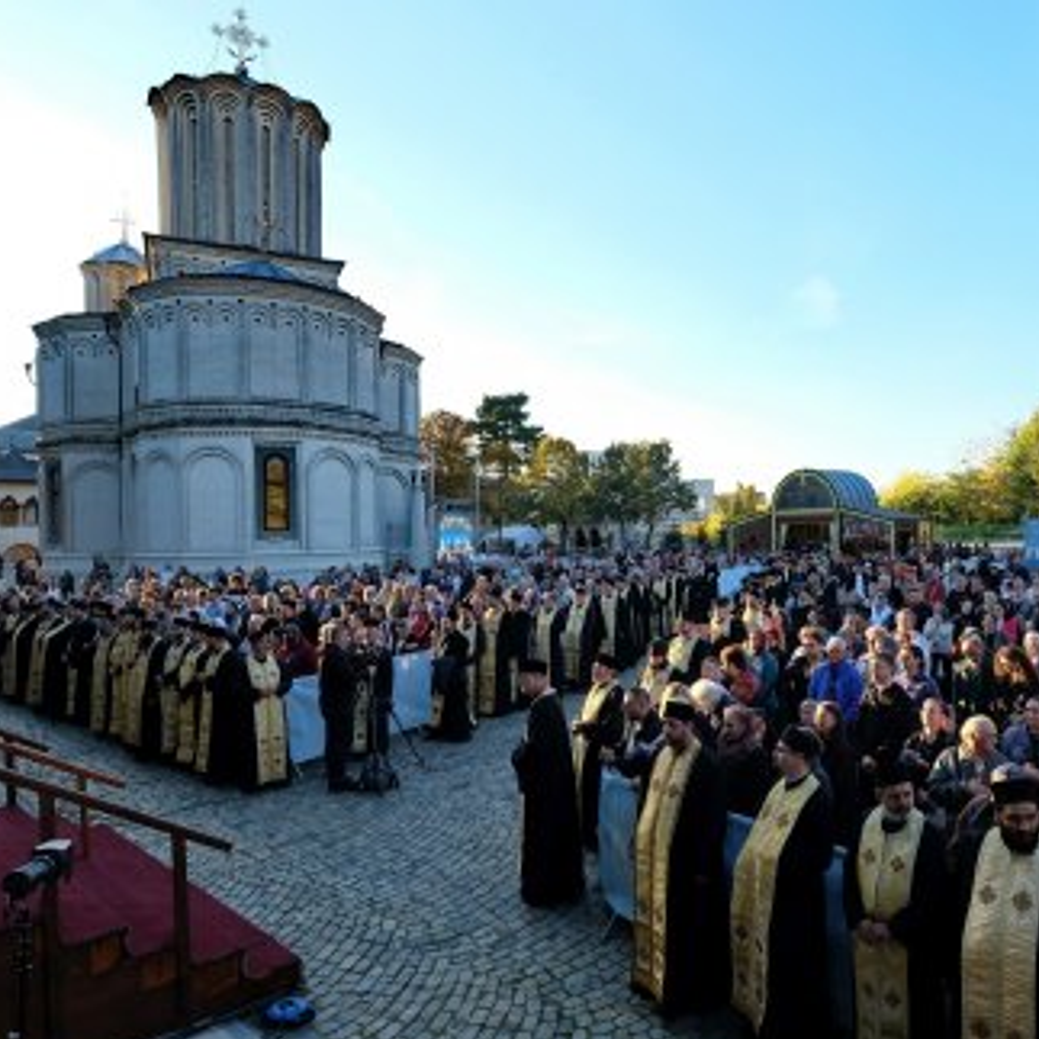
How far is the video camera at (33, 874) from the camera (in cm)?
361.8
